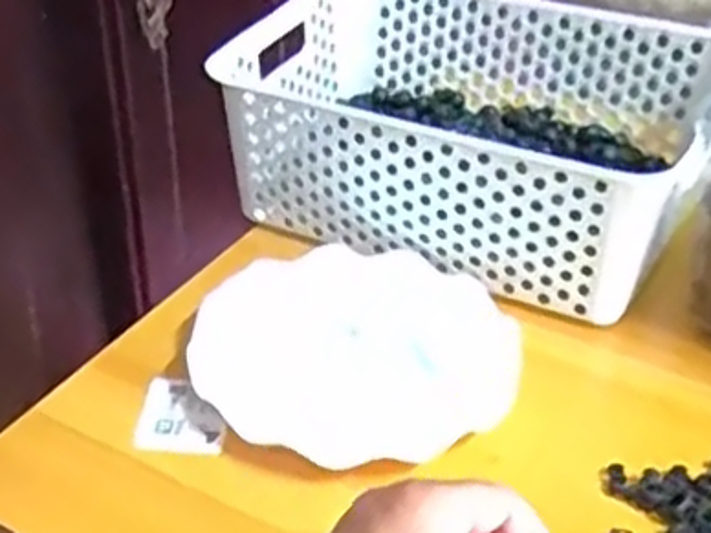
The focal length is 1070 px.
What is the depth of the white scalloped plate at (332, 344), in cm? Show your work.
Edge pixels: (184, 357), (521, 357)
Actual span ≈ 20.0 cm
Span in pixels = 521 − 184 = 337 px
Distance from the camera = focal length × actual span ÷ span in pixels = 1070 × 20.0 ÷ 337 = 63.5 cm
